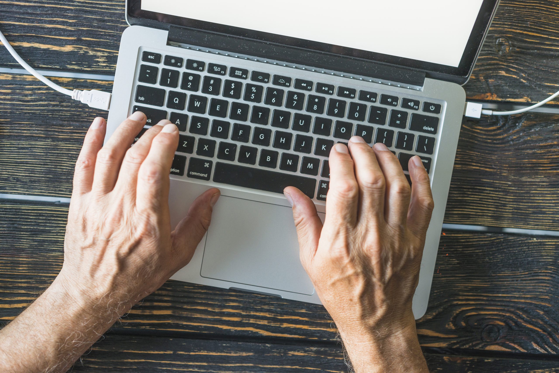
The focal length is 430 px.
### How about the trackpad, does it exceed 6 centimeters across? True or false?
true

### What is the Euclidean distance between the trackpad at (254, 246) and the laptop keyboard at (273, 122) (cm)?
about 11.4 centimeters

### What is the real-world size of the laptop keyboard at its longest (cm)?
about 27.5 centimeters

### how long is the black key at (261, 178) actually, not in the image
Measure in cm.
about 9.1 centimeters

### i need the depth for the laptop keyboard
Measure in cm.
about 38.8 centimeters

